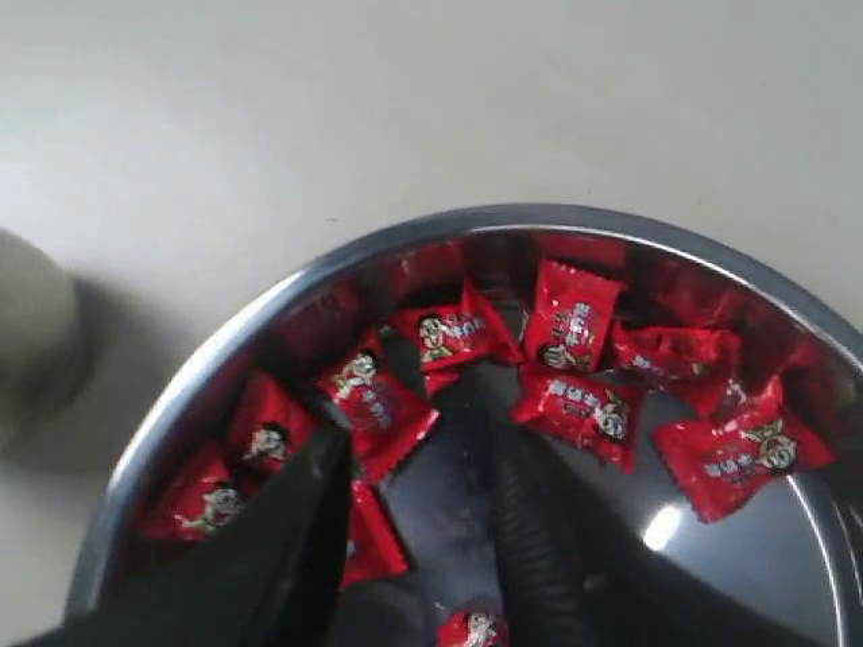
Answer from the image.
In camera coordinates, the bowl at (175, 419) has a depth of 176 millimeters.
To reach the bowl at (175, 419), the hand has to go left.
